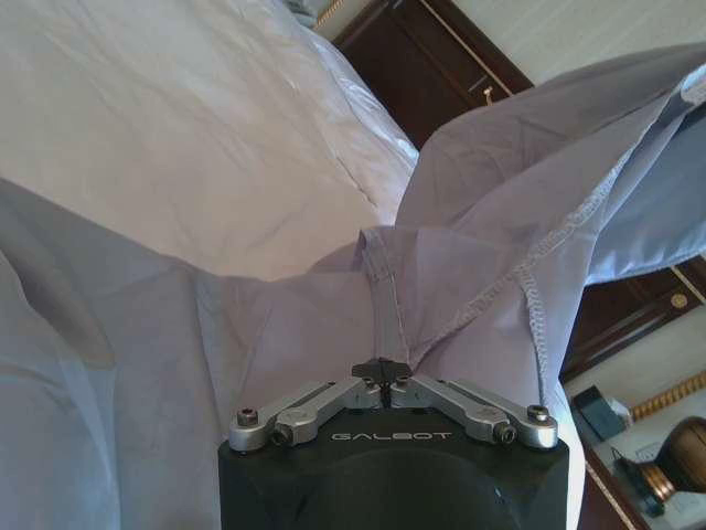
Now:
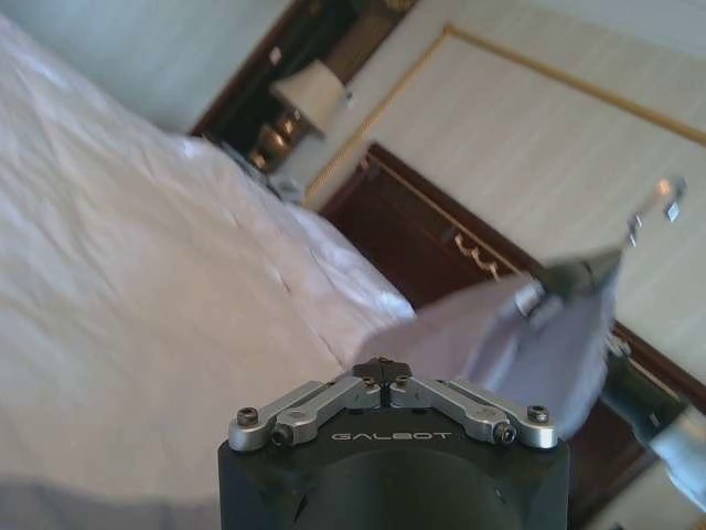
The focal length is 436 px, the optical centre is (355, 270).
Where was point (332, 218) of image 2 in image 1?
[346, 51]
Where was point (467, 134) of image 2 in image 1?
out of view
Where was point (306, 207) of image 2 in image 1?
[318, 33]
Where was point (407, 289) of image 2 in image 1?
[422, 142]
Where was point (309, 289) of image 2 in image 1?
[329, 108]
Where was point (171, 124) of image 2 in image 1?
out of view
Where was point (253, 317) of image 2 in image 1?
[270, 116]
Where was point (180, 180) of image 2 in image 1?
out of view
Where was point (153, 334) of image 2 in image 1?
[153, 92]
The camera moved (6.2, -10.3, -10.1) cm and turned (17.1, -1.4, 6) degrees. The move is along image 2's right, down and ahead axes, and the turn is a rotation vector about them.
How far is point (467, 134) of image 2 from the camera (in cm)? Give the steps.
Same point in image 1: out of view, so can't triangulate
Depth by eye ≈ 228.6 cm
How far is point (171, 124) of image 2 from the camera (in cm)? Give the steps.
Same point in image 1: out of view, so can't triangulate
Depth by eye ≈ 355.3 cm
